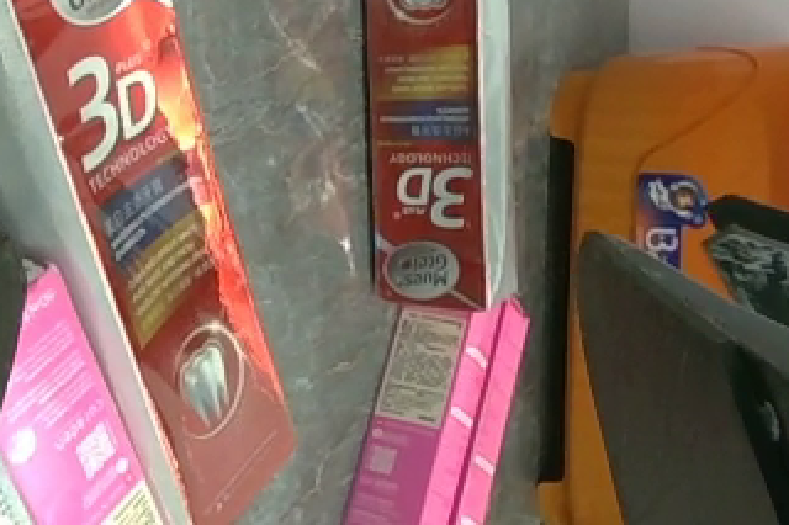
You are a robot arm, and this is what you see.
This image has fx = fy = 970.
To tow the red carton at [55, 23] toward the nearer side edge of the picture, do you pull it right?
no
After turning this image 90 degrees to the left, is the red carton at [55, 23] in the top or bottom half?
bottom
